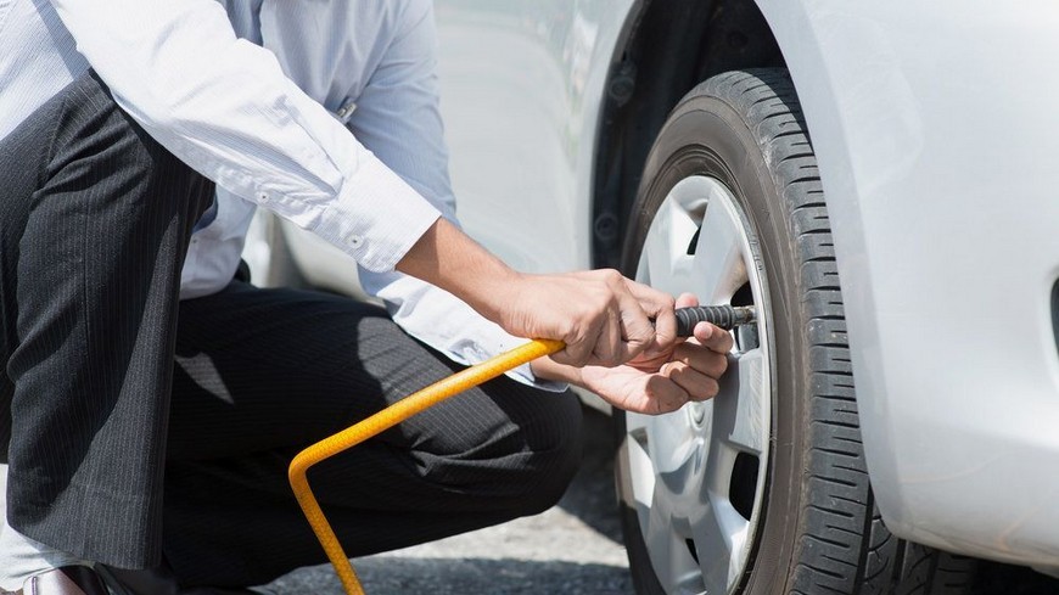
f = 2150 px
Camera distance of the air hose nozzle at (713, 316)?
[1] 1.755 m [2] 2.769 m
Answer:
[1] 1.755 m
